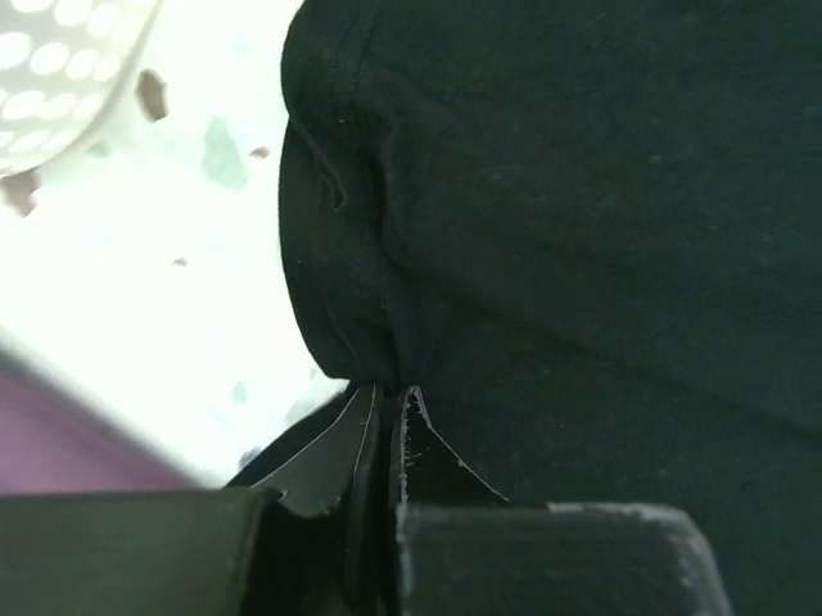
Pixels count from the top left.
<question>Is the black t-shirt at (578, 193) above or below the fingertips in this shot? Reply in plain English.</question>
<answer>The black t-shirt at (578, 193) appears above the fingertips in the shot.</answer>
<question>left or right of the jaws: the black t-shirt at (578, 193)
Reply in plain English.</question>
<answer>In the photo, the black t-shirt at (578, 193) is found to the right of the gripper.</answer>
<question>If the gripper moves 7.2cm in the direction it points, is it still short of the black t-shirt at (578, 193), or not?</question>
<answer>no</answer>
